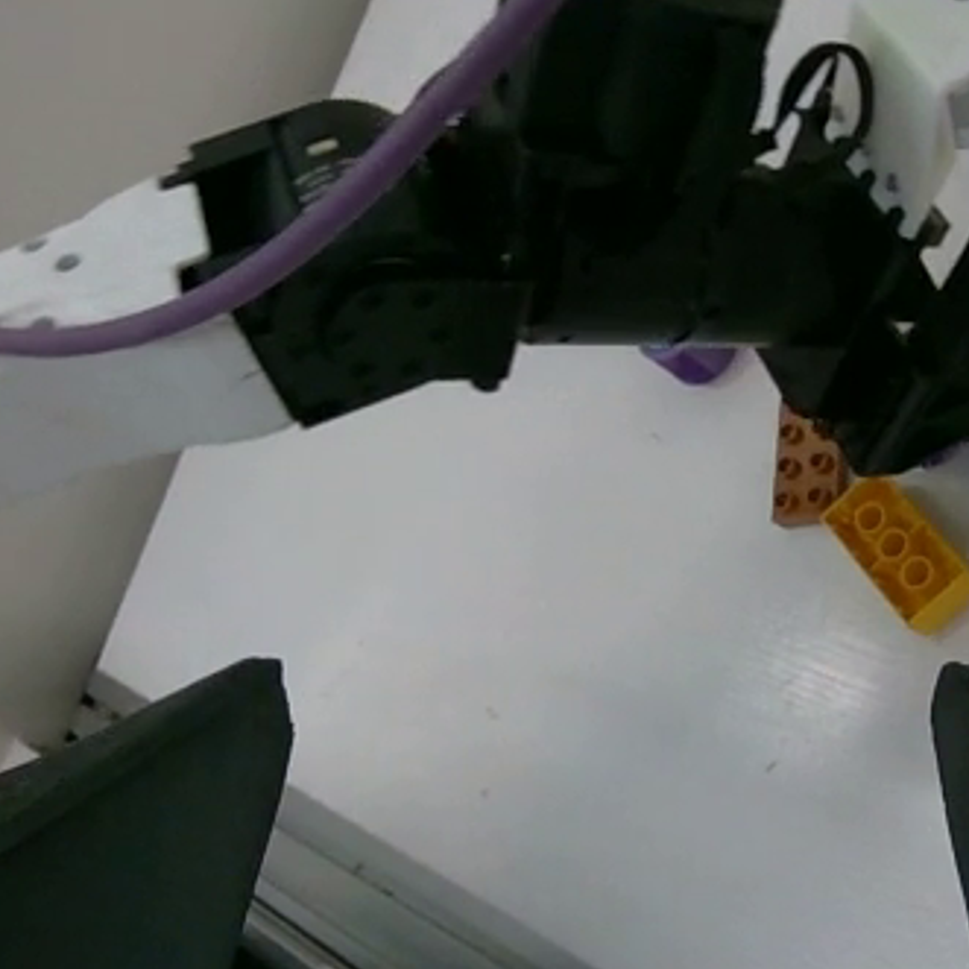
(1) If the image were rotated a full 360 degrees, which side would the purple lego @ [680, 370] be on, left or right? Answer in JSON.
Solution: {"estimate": "right"}
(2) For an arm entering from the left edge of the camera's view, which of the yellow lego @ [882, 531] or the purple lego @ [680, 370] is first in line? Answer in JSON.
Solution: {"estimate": "the purple lego"}
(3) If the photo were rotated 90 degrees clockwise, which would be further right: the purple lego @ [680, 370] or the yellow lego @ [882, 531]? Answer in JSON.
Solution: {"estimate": "the purple lego"}
